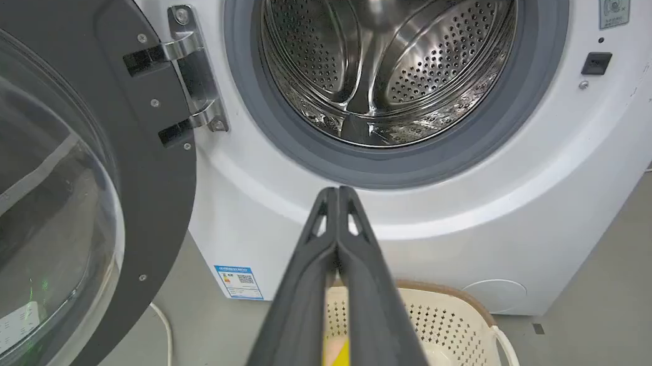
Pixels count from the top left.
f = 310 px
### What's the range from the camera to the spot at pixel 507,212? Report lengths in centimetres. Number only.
37.9

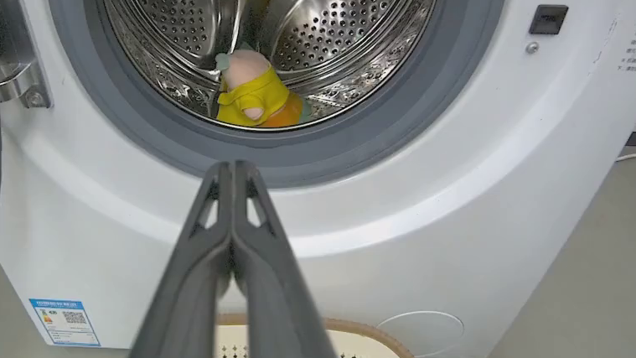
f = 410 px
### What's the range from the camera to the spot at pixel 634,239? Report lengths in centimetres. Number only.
85.3

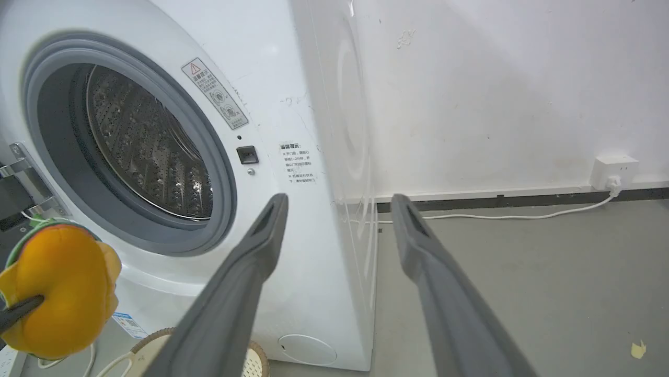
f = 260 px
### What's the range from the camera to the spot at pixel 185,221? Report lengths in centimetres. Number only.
50.3

